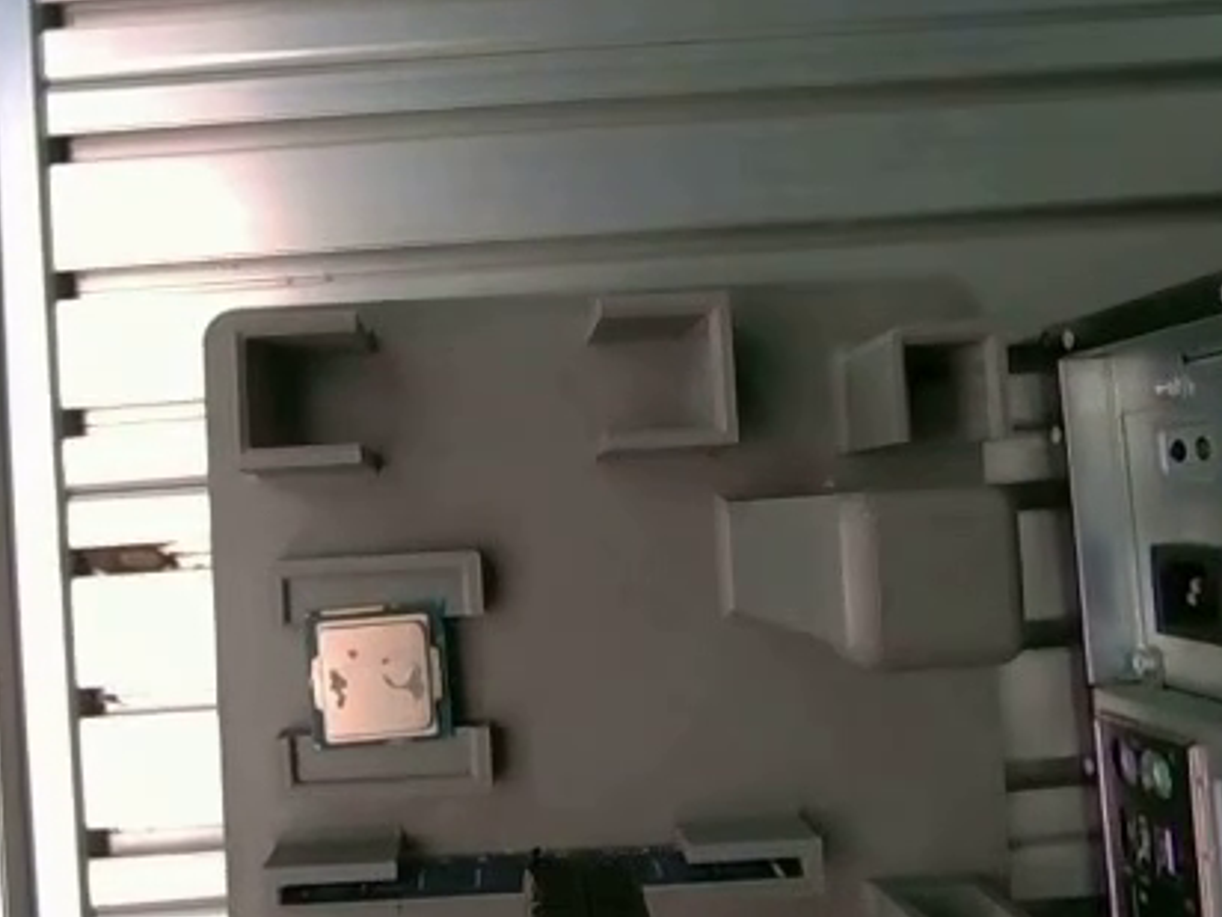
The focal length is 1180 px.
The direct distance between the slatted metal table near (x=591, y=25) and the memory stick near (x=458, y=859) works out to 24.1 centimeters.
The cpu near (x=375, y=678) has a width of 3.6 centimeters.
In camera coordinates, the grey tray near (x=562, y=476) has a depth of 32.9 centimeters.
